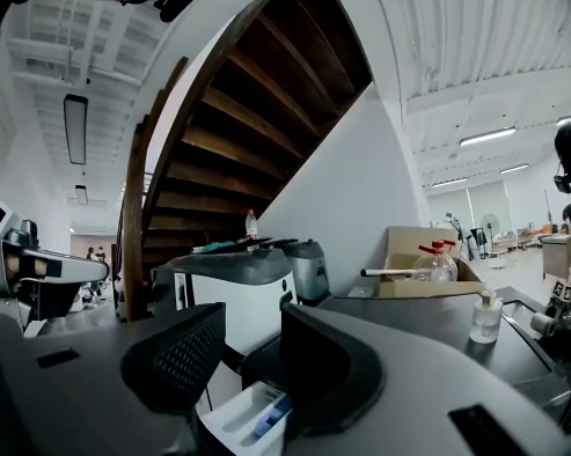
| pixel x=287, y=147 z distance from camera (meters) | 1.471 |
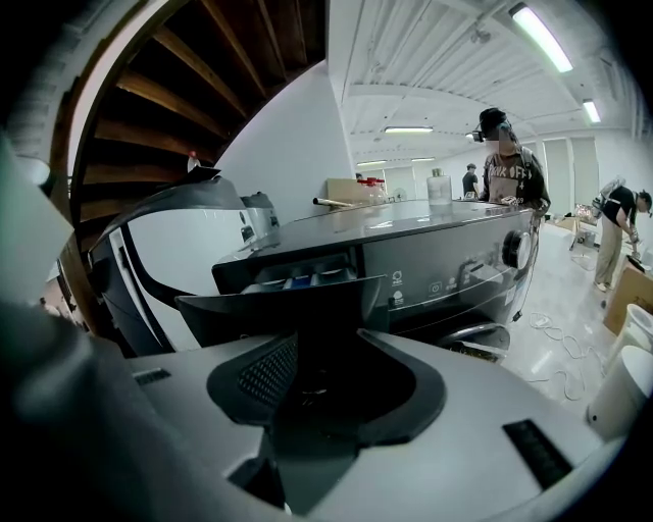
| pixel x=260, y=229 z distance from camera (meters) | 1.022 |
